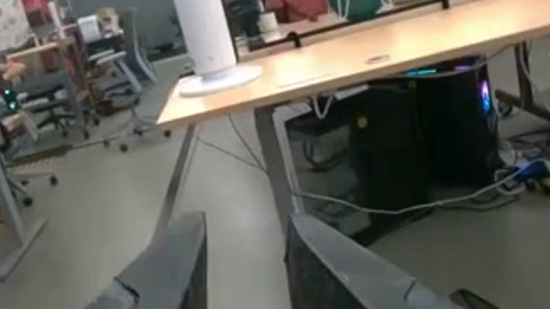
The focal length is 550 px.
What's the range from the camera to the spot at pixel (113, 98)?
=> About 452.1 cm.
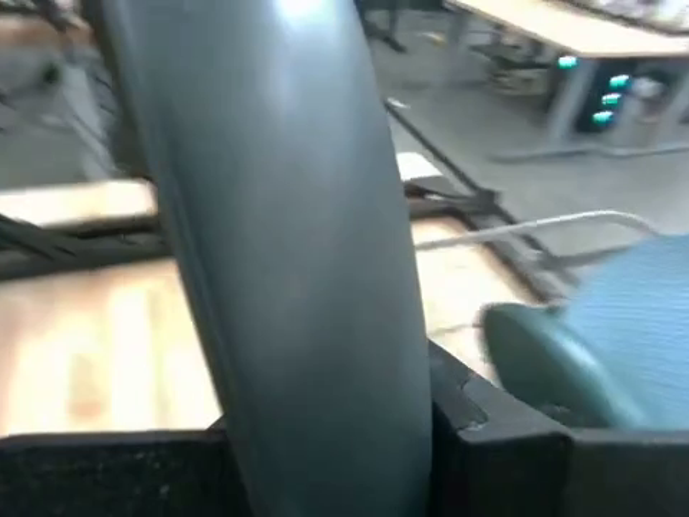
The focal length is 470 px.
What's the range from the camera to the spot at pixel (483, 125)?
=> About 296.0 cm.
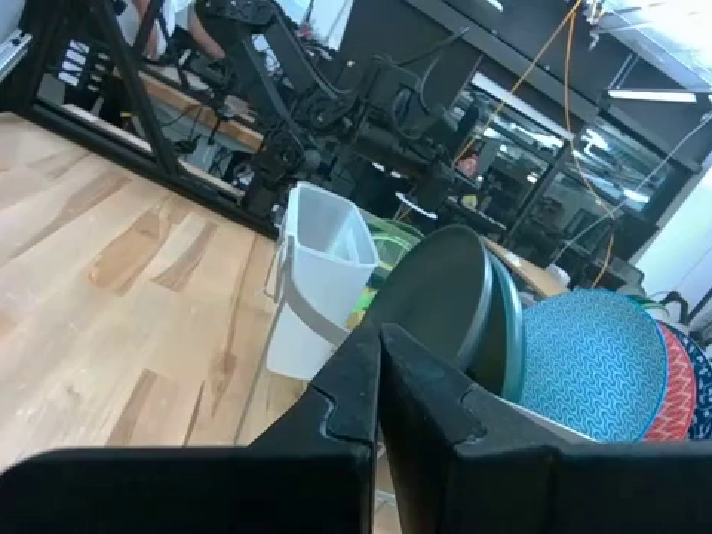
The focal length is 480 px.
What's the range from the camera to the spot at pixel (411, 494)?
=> About 7.8 cm.
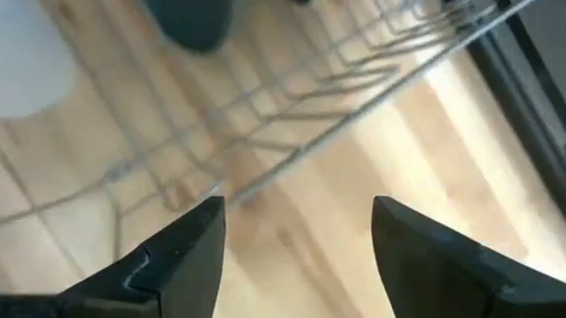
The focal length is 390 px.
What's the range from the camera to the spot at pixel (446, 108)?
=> About 33.3 cm.
